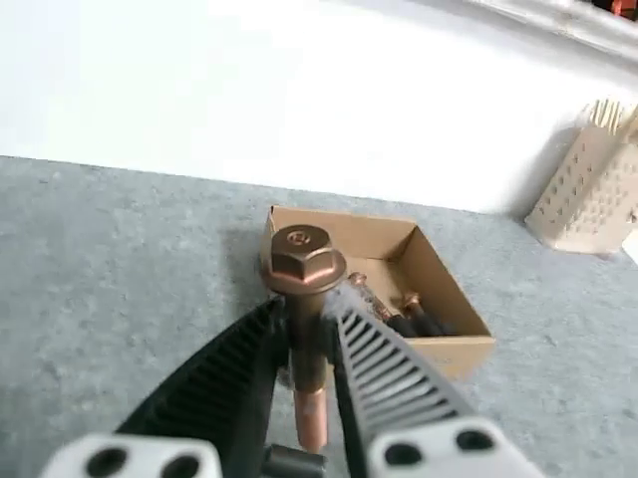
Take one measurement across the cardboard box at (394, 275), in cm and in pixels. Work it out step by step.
Physical span ≈ 19.7 cm
Edge pixels: (291, 208), (493, 340)
Span in pixels = √((493 − 291)² + (340 − 208)²) = 241 px
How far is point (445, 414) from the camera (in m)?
0.08
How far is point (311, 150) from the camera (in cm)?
51.0
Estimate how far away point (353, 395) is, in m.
0.09
